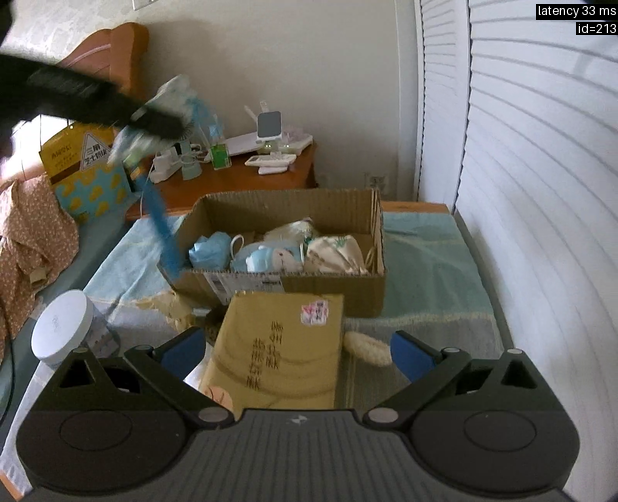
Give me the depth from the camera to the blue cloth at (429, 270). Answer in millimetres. approximately 309 millimeters
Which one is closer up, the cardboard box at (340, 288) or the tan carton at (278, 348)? the tan carton
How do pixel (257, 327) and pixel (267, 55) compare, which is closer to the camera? pixel (257, 327)
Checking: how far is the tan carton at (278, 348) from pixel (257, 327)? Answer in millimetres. approximately 26 millimeters
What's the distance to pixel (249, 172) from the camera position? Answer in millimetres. approximately 736 millimeters
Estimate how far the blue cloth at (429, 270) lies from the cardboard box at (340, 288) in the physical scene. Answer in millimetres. approximately 130 millimeters
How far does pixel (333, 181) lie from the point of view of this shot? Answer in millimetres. approximately 995 millimeters
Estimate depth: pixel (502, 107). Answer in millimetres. approximately 227 millimeters
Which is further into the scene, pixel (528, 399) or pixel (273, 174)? pixel (273, 174)
